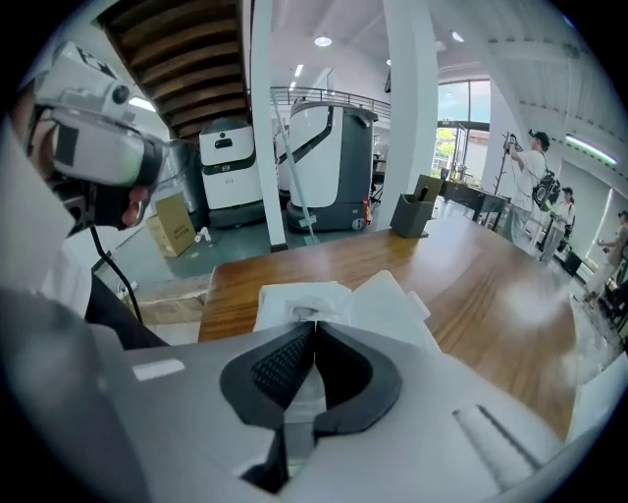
Q: Which would the camera see as farther away: pixel <427, 268> or the loose white sheet seen at <392, 300>?
A: Pixel <427, 268>
Q: What distance separates pixel <375, 271> from the camera? (Unit: m)
A: 0.262m
Q: Pixel <319, 118> is it farther from camera than pixel <368, 272>? Reply YES or NO.
A: YES
Q: Using depth, how far is pixel <319, 118> from the loose white sheet seen at <392, 300>? (Unit: m)
A: 1.198m
Q: Need depth of pixel <305, 242> from the camera. (Unit: m)
A: 1.199m
Q: Estimate how far from the lens pixel <240, 137> is. (Unit: m)
A: 1.086m
Q: Camera-to-pixel <320, 174> range? (Unit: m)
A: 1.050m
Q: Estimate the distance that separates pixel <320, 174> and pixel <368, 272>. (Unit: m)
A: 0.999m
